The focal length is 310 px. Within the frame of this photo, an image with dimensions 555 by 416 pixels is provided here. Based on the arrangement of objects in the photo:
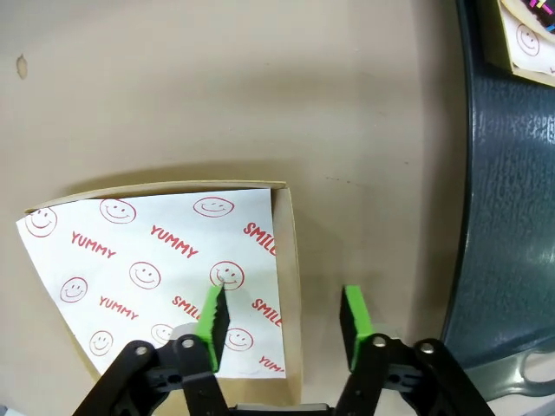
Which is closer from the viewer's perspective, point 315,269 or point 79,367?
point 315,269

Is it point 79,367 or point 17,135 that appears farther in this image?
point 79,367

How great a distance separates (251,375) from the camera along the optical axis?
0.17 meters

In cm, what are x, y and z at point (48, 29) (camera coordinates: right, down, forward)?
(-12.6, -10.0, 11.4)

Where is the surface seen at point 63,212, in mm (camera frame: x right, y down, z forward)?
(-100, -1, 121)

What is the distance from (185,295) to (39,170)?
11.2cm

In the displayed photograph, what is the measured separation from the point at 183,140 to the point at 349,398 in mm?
121

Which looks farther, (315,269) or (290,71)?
(315,269)

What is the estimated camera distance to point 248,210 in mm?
138

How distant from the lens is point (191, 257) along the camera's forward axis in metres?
0.15

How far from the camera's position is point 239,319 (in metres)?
0.16

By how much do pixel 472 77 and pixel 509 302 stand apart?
13.8 centimetres

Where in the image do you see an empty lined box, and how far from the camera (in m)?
(157, 261), 0.148 m

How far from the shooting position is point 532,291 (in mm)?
156

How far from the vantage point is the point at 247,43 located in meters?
0.12

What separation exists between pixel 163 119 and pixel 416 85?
0.378ft

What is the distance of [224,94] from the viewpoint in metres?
0.13

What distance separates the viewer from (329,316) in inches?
6.46
